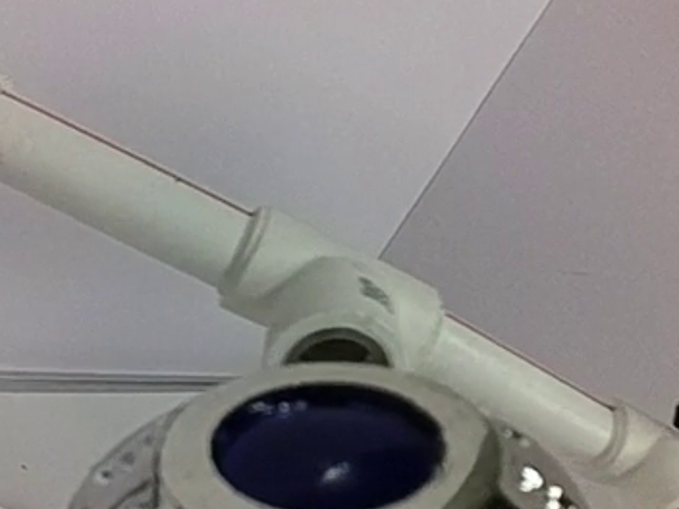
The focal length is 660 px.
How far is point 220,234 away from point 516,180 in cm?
69.9

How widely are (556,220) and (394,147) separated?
0.222 metres

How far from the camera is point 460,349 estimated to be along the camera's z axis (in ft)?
0.670

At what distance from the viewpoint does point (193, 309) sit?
77.4cm

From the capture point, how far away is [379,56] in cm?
72.2

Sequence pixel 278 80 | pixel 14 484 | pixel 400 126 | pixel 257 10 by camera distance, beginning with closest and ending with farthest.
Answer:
pixel 14 484 → pixel 257 10 → pixel 278 80 → pixel 400 126

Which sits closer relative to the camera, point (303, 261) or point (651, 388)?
point (303, 261)

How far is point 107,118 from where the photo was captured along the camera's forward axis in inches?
22.46

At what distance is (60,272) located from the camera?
628 mm

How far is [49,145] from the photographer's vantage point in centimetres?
17.1

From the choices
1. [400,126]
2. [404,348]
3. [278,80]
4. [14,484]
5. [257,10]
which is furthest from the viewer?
[400,126]

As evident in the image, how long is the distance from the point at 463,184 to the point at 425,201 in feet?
0.211

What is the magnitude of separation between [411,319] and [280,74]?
518 millimetres

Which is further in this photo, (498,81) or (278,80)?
(498,81)

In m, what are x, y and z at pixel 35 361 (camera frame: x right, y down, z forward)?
(-0.336, 0.113, 0.666)

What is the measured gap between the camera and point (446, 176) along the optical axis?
895 mm

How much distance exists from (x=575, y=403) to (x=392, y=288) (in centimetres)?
8.8

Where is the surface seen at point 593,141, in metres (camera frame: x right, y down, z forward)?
(0.312, -0.143, 0.765)

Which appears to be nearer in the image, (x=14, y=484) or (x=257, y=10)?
(x=14, y=484)

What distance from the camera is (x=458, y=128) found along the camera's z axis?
2.875 feet

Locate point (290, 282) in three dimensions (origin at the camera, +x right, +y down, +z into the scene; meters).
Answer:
(-0.014, 0.008, 0.182)

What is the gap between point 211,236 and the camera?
183 millimetres

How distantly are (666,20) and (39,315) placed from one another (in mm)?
804
